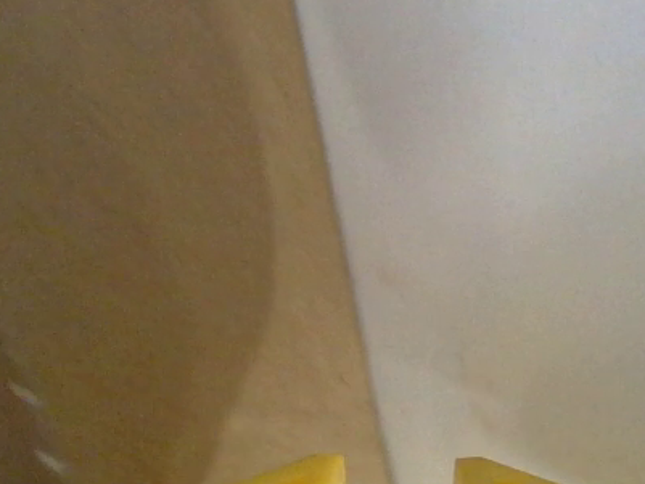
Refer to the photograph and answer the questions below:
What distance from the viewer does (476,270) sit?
0.088 m

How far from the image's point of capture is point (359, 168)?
9.7 centimetres

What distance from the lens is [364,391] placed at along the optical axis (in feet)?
0.372

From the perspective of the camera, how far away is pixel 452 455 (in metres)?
0.105

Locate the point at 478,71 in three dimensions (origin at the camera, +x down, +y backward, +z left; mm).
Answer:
(-21, -78, -20)

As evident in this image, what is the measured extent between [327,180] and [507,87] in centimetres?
3.6

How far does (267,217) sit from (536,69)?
0.050m

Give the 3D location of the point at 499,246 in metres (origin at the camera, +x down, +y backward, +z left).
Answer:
(0.001, -0.084, -0.024)

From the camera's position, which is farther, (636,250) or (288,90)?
(288,90)

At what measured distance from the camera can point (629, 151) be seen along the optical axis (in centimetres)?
7.1

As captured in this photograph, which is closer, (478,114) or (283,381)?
(478,114)

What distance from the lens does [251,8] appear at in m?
0.097

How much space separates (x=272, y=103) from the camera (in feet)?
0.330

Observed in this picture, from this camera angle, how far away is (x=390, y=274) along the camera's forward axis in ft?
0.331

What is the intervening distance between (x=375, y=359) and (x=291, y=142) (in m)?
0.040

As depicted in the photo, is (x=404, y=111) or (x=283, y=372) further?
(x=283, y=372)

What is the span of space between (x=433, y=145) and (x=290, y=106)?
26 mm

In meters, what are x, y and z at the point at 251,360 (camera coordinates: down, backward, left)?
(0.021, -0.111, 0.012)

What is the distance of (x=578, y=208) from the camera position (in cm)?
7.6

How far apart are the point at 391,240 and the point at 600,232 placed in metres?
0.033

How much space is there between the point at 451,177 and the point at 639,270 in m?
0.027
